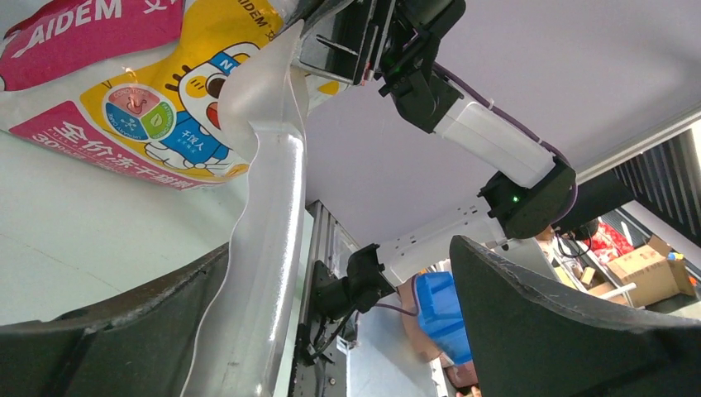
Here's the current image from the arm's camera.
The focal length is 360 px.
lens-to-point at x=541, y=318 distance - 7.6 centimeters
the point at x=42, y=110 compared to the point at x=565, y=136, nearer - the point at x=42, y=110
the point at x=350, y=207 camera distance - 91.7 centimeters
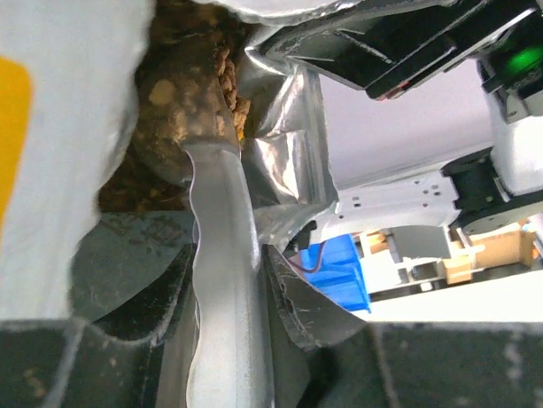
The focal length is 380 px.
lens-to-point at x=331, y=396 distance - 3.1 centimeters
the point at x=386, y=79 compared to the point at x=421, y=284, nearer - the point at x=386, y=79
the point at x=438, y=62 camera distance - 21.4 centimeters
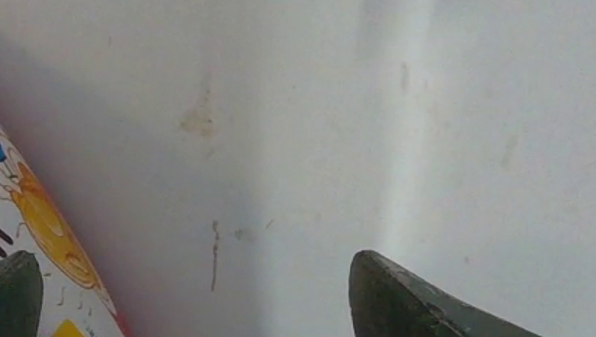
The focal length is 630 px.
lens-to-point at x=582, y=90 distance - 18.1 centimeters
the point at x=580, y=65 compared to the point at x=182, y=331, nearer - the point at x=580, y=65
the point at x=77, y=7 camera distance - 19.2 centimeters
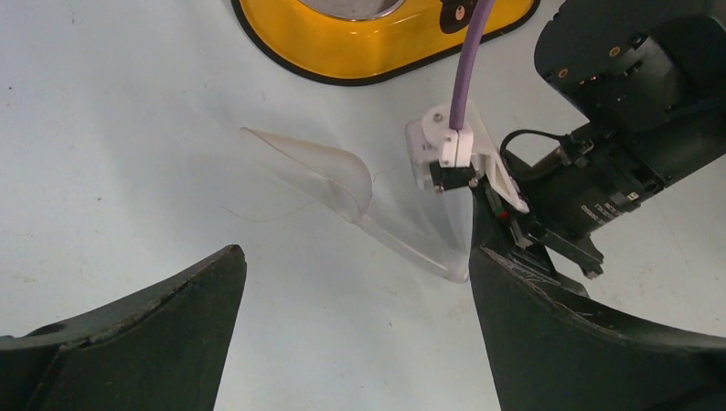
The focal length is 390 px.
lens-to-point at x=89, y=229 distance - 30.4 centimeters
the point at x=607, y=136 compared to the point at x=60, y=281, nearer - the point at x=607, y=136
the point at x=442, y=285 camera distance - 36.1 centimeters
